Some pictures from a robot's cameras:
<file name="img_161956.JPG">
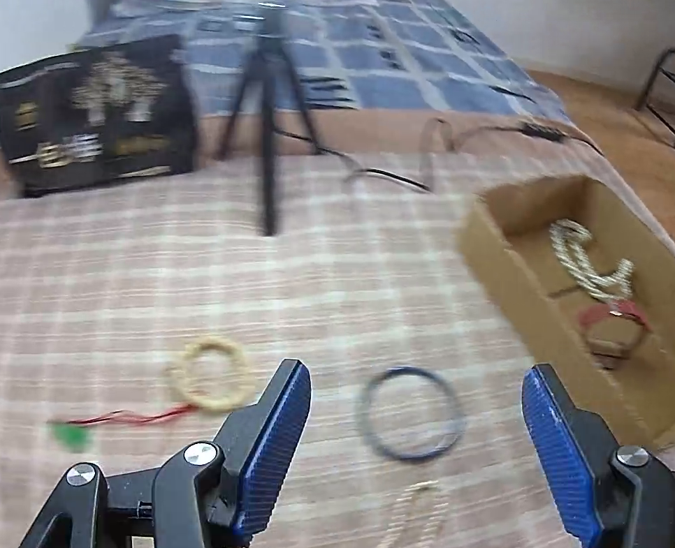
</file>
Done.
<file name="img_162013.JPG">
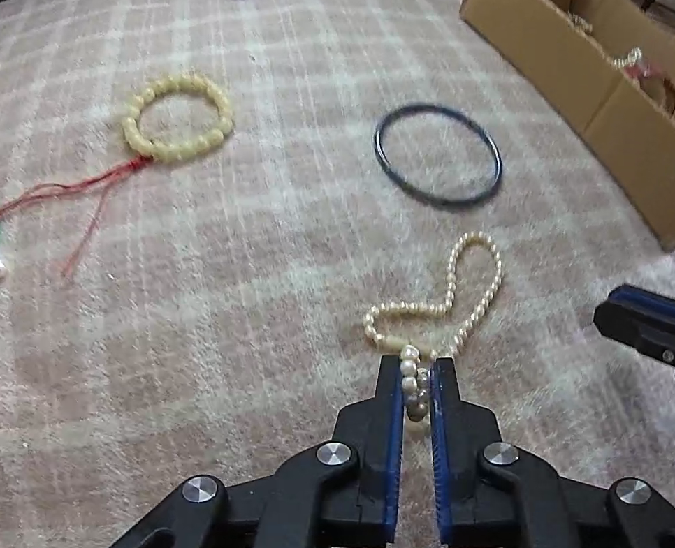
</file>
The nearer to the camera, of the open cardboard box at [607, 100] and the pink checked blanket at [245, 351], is the pink checked blanket.
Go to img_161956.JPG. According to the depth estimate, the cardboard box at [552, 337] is 28.0 centimeters from the camera.
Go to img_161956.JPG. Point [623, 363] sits 30.2 centimeters from the camera.
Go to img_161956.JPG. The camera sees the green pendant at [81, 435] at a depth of 25.1 centimeters.
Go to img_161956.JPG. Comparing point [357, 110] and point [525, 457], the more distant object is point [357, 110].
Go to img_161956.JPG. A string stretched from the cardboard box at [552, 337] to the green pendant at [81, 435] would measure 34.6 centimeters.
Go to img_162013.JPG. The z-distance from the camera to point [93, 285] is 15.9 centimeters.
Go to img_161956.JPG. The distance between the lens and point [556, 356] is 28.1 centimeters.
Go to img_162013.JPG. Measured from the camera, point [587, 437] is 16.0 centimeters away.
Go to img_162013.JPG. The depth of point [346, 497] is 7.3 centimeters.
